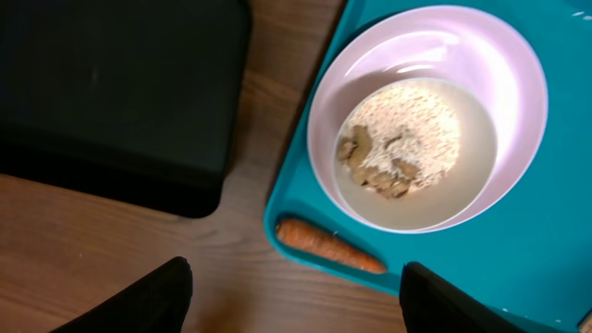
Prompt: remaining TCP advance to the carrot near (299, 235)? Roughly is fine.
Response: 15 cm.

Prompt: remaining TCP advance to the teal tray near (512, 255)? Roughly is fine.
Response: 17 cm.

Prompt: remaining TCP advance to the bowl near (413, 213)? Roughly is fine.
Response: 14 cm.

